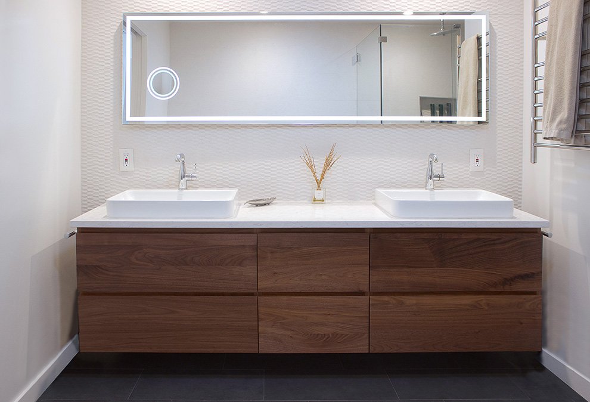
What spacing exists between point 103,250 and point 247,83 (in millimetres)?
1085

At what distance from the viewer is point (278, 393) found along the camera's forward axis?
2.03 metres

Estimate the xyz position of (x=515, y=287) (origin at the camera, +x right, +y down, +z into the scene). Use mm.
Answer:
(930, 363, 2035)

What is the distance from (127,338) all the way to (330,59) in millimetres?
1643

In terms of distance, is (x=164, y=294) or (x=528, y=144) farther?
(x=528, y=144)

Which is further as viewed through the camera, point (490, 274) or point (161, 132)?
point (161, 132)

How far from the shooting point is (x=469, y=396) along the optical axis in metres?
1.99

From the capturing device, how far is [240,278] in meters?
2.04

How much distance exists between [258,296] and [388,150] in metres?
1.06

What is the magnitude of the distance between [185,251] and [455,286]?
1147mm

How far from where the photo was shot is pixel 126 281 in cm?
204

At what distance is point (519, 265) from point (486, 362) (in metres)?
0.56

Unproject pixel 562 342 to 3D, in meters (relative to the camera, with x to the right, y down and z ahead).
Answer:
(1.20, 0.63, 2.16)

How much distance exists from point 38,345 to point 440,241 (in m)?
1.74

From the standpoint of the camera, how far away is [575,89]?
1.84 m

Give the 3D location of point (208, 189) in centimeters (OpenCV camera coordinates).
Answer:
(-45, -6, 250)

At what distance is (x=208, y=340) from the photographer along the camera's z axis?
2068mm

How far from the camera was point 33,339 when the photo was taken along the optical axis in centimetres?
199

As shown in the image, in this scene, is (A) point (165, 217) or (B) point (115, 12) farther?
(B) point (115, 12)

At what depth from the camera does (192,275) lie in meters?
2.03

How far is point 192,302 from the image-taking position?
6.73 feet
